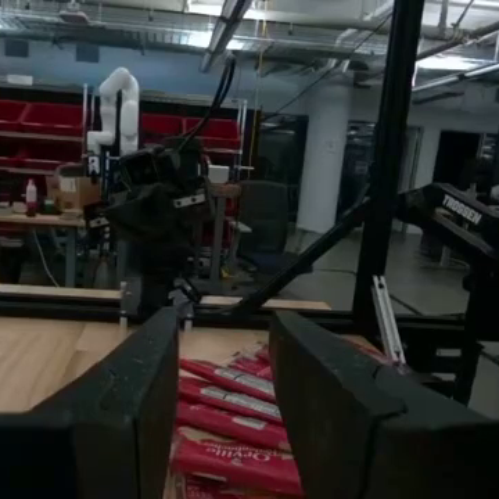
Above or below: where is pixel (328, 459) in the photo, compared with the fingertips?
Below
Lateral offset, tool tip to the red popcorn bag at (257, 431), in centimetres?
right by 5
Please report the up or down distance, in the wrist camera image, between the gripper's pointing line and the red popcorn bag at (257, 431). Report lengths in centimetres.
down by 24
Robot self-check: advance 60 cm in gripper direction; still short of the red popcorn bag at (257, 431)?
No
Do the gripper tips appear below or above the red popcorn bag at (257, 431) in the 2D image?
Above
